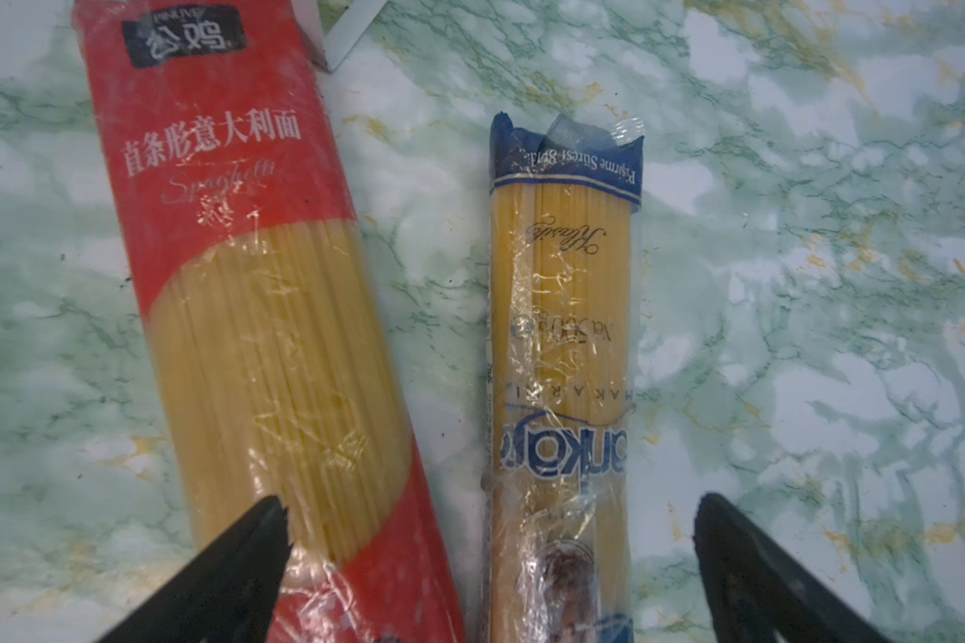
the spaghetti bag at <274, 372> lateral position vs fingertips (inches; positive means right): -3
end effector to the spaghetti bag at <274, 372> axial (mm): 53
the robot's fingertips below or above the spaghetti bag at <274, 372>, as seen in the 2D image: below
